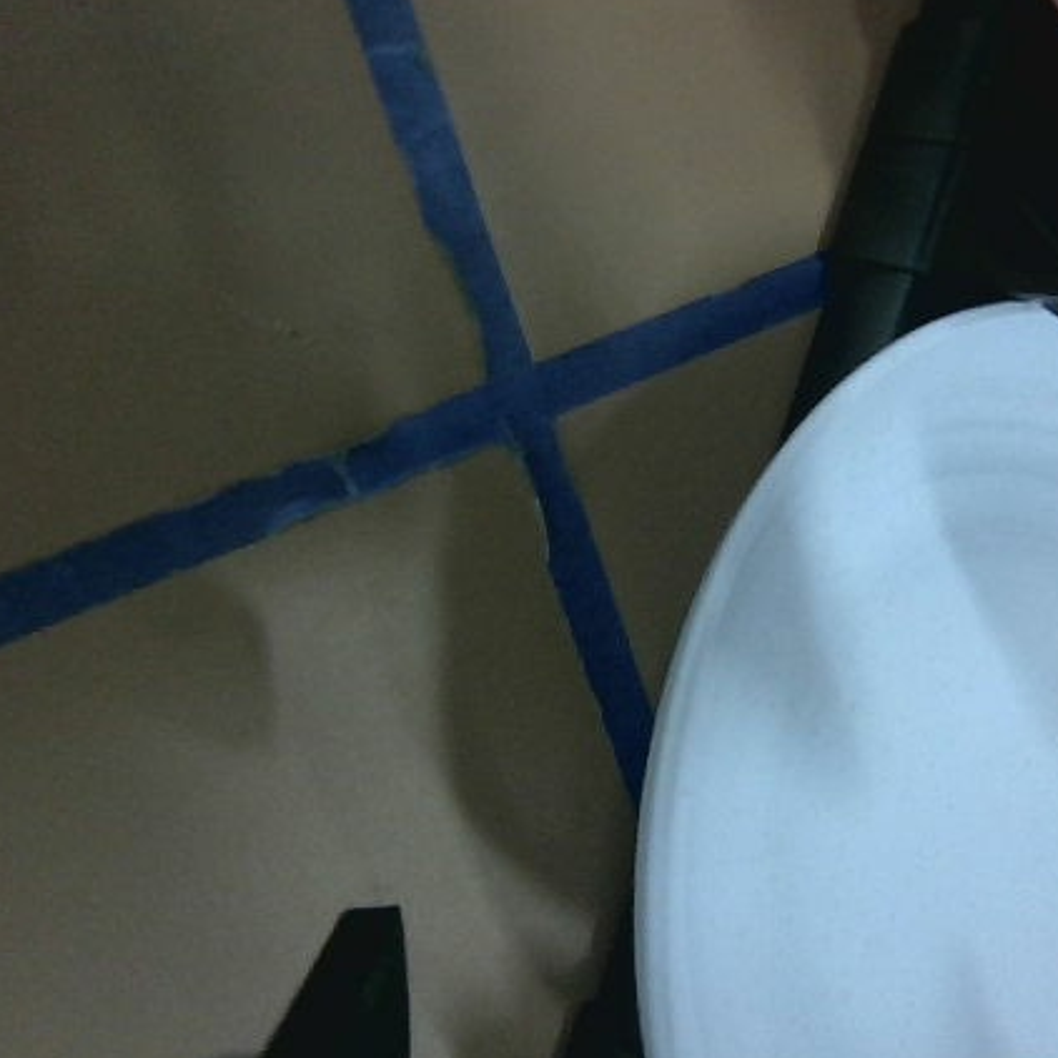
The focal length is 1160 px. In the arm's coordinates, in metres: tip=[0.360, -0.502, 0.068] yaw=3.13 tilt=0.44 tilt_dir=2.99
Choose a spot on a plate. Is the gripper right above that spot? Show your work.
Plate: at (1031, 740)
Where the gripper would land: (594, 781)
Offset right in the picture ≈ 0.088 m
Offset up in the picture ≈ -0.002 m
Picture right, in the arm's axes = (cos(yaw), sin(yaw)) = (cos(3.13), sin(3.13)) = (-1.000, 0.012)
Picture up, in the arm's axes = (-sin(yaw), cos(yaw)) = (-0.012, -1.000)
Move = offset right × picture right + offset up × picture up = 0.088 × (-1.000, 0.012) + (-0.002) × (-0.012, -1.000) = (-0.088, 0.003) m
Target = tip + move = (0.360, -0.502) + (-0.088, 0.003) = (0.272, -0.499) m
Length of the move = √((-0.088)² + 0.003²) = 0.088 m
Lined up (within 0.02 m)? 0.088 ≥ 0.02, so no
